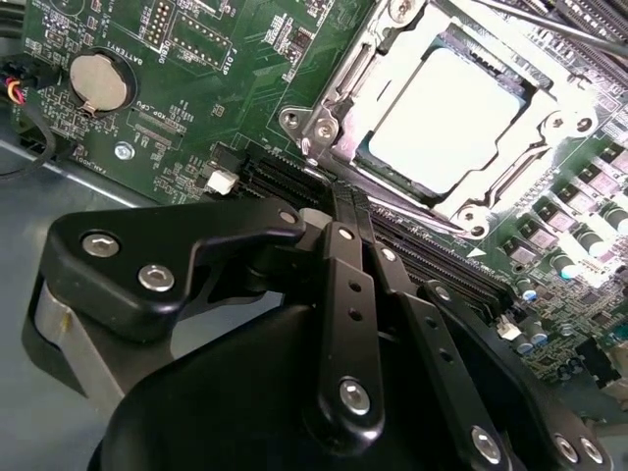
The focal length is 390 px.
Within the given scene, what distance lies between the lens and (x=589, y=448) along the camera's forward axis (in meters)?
0.079

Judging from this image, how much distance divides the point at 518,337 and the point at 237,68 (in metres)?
0.187

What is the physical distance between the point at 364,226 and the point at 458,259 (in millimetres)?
69

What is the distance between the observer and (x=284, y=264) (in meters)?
0.108

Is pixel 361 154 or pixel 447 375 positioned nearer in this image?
pixel 447 375

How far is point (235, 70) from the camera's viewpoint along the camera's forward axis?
139mm

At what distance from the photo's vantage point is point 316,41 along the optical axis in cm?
13.3

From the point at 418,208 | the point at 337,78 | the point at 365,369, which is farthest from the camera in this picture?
the point at 418,208

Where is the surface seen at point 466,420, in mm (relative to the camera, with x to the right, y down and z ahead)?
(27, 32, 67)

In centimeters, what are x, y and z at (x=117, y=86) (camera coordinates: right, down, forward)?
(-7.0, -5.2, 13.8)

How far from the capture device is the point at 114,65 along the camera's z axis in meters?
0.134

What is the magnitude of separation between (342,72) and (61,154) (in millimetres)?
113

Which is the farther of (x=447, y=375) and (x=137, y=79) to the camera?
(x=137, y=79)

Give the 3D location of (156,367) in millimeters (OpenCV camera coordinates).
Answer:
(-27, 23, 68)

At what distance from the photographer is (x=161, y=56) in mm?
137

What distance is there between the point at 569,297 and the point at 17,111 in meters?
0.258

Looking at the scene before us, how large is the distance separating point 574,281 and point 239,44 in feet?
0.597

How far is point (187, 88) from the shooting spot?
14.3cm

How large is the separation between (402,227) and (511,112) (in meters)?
0.061

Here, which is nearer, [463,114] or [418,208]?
[463,114]

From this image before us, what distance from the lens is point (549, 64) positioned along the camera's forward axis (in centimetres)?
13.1

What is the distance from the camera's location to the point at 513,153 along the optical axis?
14.5 centimetres

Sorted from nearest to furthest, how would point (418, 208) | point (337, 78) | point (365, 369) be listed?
point (365, 369), point (337, 78), point (418, 208)
